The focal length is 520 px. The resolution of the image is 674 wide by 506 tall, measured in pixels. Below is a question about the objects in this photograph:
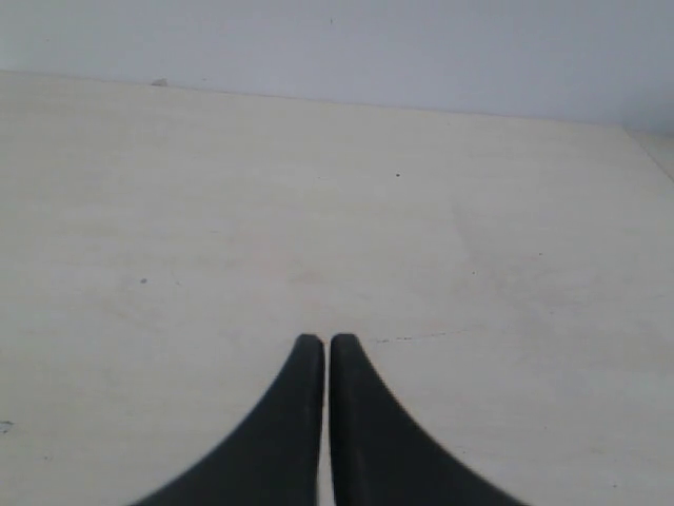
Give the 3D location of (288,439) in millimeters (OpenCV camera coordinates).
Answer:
(-7, 30, 74)

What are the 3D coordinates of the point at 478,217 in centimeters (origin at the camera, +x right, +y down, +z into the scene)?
(12.7, -1.0, 46.0)

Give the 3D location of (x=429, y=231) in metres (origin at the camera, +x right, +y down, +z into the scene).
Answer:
(0.079, 0.002, 0.438)

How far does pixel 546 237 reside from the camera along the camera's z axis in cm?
44.3

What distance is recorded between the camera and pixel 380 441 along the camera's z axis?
0.07 metres

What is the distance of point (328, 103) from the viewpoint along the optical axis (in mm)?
645

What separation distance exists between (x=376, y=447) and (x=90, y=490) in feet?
0.75

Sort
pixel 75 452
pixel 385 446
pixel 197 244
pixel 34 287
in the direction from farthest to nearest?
pixel 197 244, pixel 34 287, pixel 75 452, pixel 385 446

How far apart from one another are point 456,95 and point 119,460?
532 millimetres

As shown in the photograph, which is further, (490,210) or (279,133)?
(279,133)

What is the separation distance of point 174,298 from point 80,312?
0.06 m

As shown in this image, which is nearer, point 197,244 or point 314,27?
point 197,244

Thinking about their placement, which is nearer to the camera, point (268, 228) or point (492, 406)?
point (492, 406)

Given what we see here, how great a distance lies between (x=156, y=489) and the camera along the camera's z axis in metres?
0.25

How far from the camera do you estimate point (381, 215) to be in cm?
45.1

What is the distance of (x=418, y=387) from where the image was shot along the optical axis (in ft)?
1.00

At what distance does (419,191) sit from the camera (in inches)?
19.27

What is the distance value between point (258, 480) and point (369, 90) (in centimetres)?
60.8

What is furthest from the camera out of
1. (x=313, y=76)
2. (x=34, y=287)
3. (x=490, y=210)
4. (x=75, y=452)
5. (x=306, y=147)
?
(x=313, y=76)

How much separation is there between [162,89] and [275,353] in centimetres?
44.4

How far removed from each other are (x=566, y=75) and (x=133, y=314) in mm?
541

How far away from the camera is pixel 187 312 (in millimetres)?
340

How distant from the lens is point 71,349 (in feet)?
1.01
